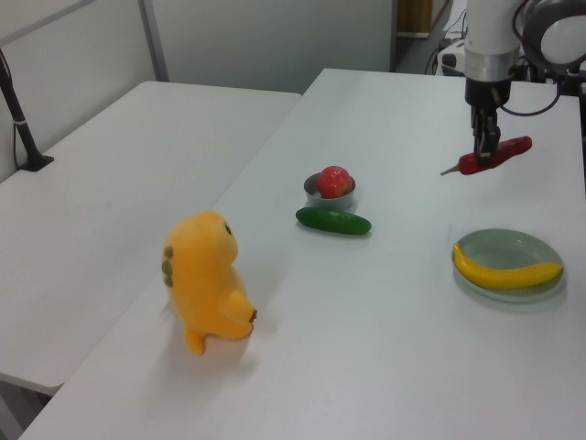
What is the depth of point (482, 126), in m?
0.985
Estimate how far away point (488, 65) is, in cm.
90.0
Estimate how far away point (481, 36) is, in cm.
87.9
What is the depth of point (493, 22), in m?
0.854
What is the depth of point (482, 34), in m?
0.876
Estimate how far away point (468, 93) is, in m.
0.965
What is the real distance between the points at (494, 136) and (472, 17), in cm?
20.3
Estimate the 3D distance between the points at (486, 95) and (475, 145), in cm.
14.6
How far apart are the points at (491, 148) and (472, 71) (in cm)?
15.3
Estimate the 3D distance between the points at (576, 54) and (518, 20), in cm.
12.3
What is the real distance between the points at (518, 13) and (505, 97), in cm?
14.8
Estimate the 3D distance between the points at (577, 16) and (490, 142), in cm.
26.6
